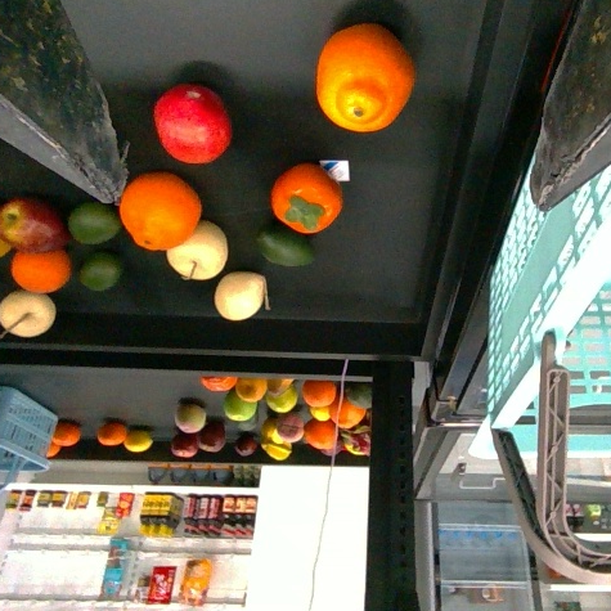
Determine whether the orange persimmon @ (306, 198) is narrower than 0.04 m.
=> no
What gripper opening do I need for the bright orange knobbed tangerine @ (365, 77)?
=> 0.092 m
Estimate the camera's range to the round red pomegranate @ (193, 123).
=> 0.517 m
